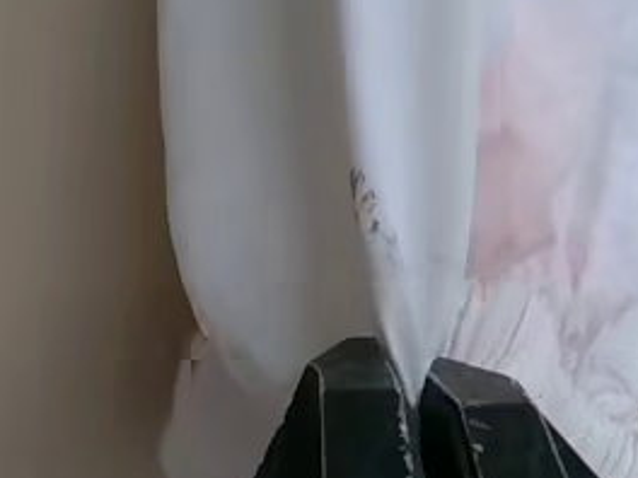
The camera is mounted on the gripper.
> Which is the closer of the two, pixel (206, 276) or pixel (399, 353)?
(1) pixel (206, 276)
(2) pixel (399, 353)
2
> What's the depth to pixel (450, 409)?
(1) 76 mm
(2) 113 mm
(3) 170 mm
1
> Tell me which of pixel (482, 457) and pixel (233, 334) is more distant from the lens.
(1) pixel (233, 334)
(2) pixel (482, 457)
1
> Looking at this photo, what's the depth of pixel (228, 194)?
(1) 55 mm
(2) 28 mm
(3) 206 mm
(4) 106 mm
4
